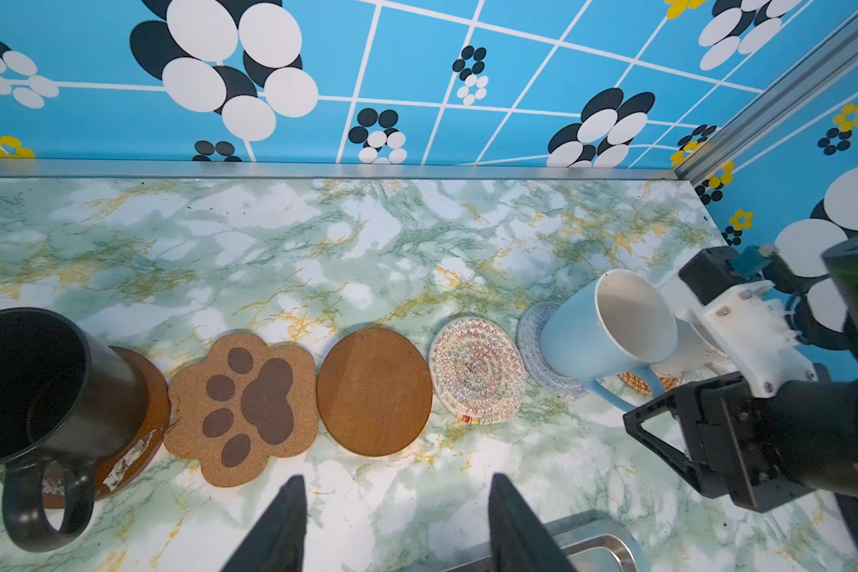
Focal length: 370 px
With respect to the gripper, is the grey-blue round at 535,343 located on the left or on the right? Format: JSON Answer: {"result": "right"}
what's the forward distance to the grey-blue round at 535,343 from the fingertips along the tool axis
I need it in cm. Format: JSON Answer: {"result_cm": 27.4}
